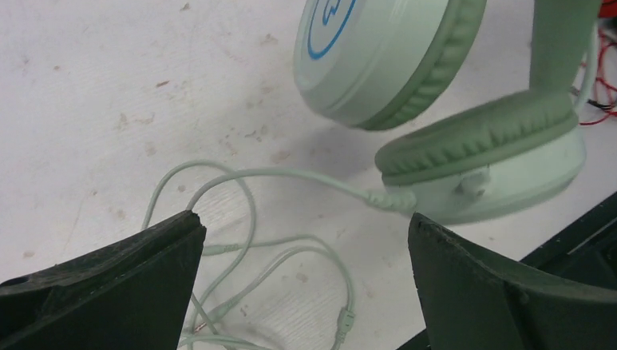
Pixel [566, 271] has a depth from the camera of 393 mm.
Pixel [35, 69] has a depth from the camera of 333 mm.
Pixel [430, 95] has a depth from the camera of 144 mm.
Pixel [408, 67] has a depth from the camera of 135 mm.
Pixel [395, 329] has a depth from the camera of 344 mm.
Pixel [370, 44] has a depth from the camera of 135 mm.
